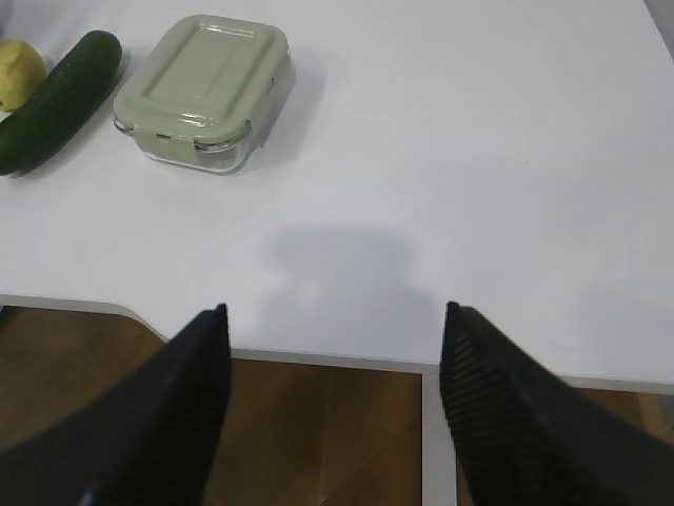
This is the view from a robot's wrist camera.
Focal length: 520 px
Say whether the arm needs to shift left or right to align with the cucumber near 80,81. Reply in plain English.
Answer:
With the gripper as reference, the cucumber near 80,81 sits to the left.
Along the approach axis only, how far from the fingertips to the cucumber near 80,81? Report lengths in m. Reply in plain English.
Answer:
The along-axis distance from the fingertips to the cucumber near 80,81 works out to 0.34 metres.
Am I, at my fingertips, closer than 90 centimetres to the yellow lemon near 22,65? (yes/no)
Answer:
Yes.
